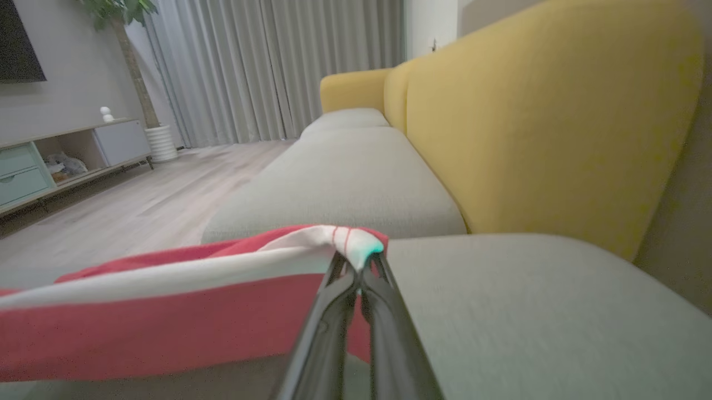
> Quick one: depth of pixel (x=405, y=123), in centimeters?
150.2 cm
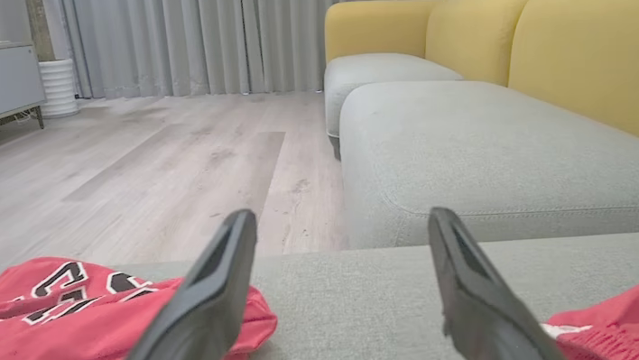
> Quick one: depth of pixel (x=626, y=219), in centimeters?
56.2 cm
